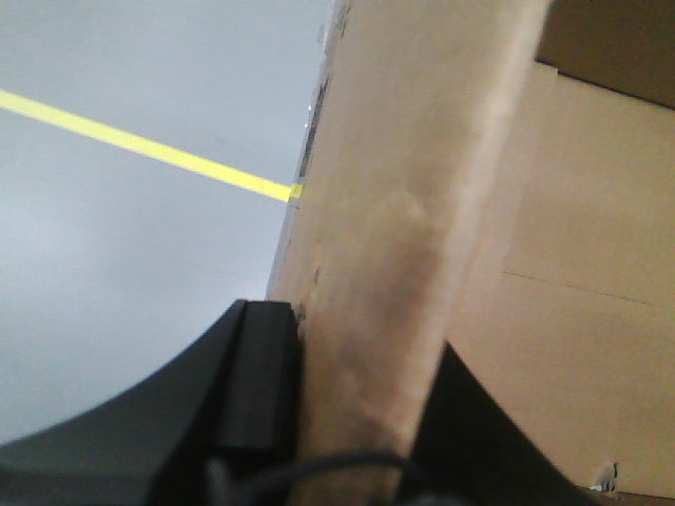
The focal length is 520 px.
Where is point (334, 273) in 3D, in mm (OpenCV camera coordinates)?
(2, 8, 90)

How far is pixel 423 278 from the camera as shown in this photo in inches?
2.38

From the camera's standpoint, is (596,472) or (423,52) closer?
(423,52)

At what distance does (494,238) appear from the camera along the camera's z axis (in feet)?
1.134

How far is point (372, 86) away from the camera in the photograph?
0.105m

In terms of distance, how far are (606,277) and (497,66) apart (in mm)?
350

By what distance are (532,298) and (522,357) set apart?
4.0 cm

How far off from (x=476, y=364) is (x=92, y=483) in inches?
12.69

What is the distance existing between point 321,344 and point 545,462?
0.035m

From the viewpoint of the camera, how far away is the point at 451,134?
6.2 centimetres

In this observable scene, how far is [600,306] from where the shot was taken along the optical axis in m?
0.358

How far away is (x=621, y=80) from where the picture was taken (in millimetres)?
338

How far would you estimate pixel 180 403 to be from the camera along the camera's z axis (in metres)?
0.072

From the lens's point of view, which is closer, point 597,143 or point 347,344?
point 347,344

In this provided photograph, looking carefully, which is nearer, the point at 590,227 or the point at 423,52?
the point at 423,52

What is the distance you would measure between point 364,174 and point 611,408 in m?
0.354

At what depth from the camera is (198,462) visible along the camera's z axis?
6.8cm

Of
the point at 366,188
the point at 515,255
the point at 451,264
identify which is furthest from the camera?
the point at 515,255

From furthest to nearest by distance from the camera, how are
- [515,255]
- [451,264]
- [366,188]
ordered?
[515,255] > [366,188] > [451,264]

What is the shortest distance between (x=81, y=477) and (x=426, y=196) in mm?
47

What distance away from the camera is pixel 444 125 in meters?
0.063

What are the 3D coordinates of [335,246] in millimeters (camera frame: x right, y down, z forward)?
(2, 3, 97)

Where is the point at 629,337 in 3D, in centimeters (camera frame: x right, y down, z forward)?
(21.0, 7.5, 36.3)
